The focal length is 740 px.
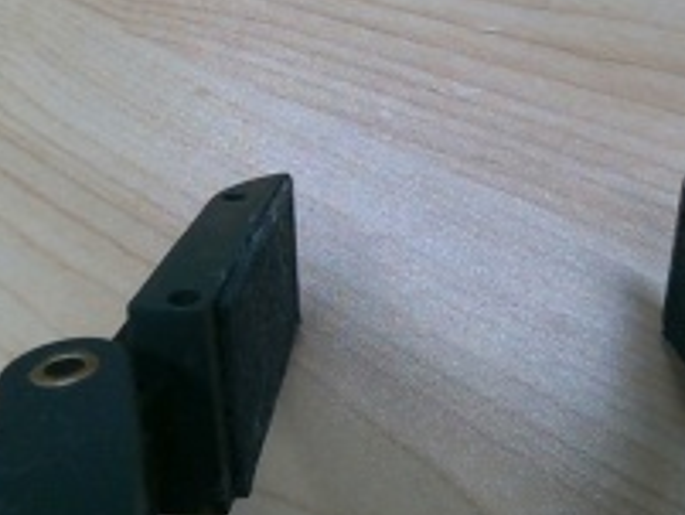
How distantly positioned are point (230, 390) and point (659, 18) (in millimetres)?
106

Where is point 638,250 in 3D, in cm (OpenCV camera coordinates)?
(4.5, -0.1, 10.9)

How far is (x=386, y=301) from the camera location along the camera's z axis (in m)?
0.11

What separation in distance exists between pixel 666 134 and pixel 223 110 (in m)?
0.07

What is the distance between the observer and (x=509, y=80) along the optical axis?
0.12 meters

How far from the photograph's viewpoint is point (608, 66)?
0.12m

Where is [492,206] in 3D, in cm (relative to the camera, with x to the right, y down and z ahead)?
(2.4, -0.8, 11.5)

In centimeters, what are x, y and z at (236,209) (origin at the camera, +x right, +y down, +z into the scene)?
(-1.1, -0.5, 8.4)

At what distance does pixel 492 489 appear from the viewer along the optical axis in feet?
0.32

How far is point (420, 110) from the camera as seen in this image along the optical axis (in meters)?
0.12

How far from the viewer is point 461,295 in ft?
0.36

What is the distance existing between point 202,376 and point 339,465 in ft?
0.13

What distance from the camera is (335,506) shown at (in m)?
0.10

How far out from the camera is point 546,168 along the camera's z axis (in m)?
0.12

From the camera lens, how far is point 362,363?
106 millimetres

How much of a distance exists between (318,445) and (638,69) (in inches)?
3.24

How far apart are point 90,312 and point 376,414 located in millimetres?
45

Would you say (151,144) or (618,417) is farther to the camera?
(151,144)

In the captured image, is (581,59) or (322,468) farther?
(581,59)

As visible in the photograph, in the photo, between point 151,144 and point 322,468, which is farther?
point 151,144

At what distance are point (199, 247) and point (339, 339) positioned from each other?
0.04 meters
